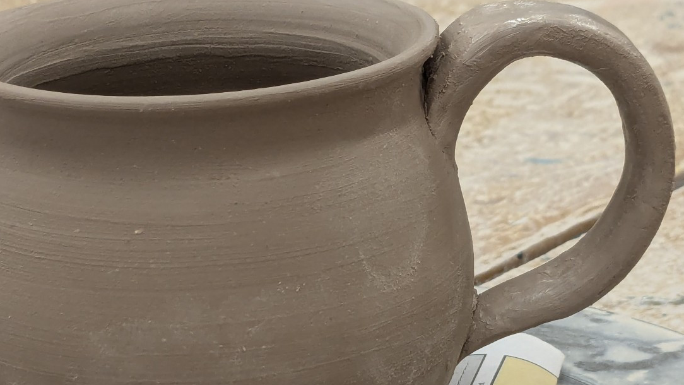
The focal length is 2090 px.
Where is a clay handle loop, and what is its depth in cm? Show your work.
Location: (636, 178)
Edge pixels: (533, 1), (586, 307)
Size in the image = √((586 − 533)² + (307 − 1)²) = 311 px
Physical size ≈ 6.6 cm
Depth = focal length × physical size ÷ size in the image = 2090 × 6.6 ÷ 311 = 44.4 cm
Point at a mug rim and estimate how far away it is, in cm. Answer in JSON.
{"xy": [168, 102], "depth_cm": 39.2}
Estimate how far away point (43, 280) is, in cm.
40.9
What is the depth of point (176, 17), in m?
0.467
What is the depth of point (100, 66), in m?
0.464
